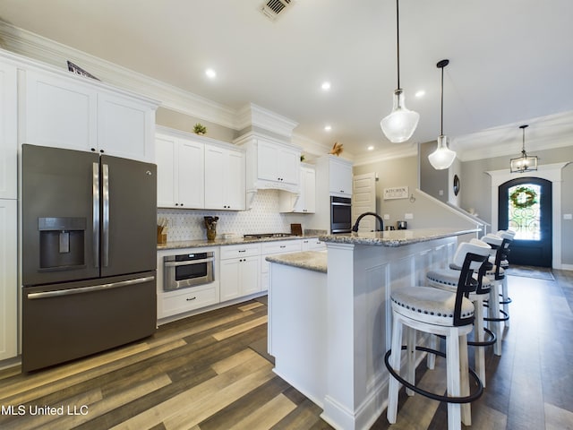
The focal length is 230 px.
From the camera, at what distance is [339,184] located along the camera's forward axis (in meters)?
5.09

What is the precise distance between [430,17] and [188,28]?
7.35 feet

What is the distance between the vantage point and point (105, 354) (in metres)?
2.07

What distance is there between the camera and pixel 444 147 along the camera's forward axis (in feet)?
10.2

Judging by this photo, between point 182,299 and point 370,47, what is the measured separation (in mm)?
3518

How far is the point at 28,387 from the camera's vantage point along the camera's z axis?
5.44 ft

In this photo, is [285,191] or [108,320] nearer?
[108,320]

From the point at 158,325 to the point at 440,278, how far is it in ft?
9.52

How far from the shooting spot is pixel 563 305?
10.4ft

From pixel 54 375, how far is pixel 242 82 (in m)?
3.51

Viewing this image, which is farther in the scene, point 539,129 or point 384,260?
point 539,129

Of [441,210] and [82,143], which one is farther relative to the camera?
[441,210]

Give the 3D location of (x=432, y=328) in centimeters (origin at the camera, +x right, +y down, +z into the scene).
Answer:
(77, 60, 121)

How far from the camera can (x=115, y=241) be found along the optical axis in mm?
2096

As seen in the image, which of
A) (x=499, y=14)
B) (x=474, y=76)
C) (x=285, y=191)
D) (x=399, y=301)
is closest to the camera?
(x=399, y=301)

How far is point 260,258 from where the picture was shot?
3.50 m

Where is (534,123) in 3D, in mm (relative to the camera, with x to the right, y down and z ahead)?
(5035, -1867, 4691)

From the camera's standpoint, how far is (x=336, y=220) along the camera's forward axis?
195 inches

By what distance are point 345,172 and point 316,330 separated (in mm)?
4237

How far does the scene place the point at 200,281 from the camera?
9.35ft

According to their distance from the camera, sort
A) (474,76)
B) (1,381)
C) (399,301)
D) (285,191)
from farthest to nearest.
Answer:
(285,191)
(474,76)
(1,381)
(399,301)

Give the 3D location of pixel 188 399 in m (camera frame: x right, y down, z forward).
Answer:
(-0.65, 1.23, 1.53)

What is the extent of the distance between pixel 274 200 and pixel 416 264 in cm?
304
